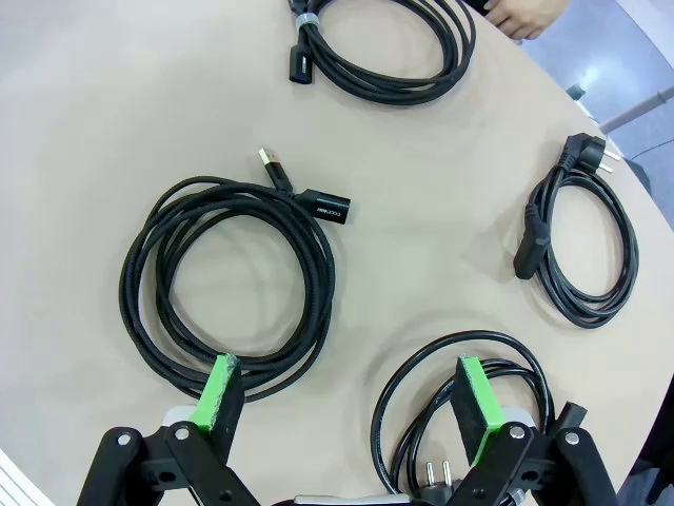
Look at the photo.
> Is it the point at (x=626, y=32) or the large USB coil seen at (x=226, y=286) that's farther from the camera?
the point at (x=626, y=32)
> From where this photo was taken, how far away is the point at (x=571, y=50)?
approx. 1.523 meters
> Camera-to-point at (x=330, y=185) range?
approx. 0.265 meters
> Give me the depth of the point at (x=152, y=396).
approx. 0.226 meters
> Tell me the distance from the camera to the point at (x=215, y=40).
approx. 0.263 meters
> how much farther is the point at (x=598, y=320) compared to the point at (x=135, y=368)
approx. 0.065 meters
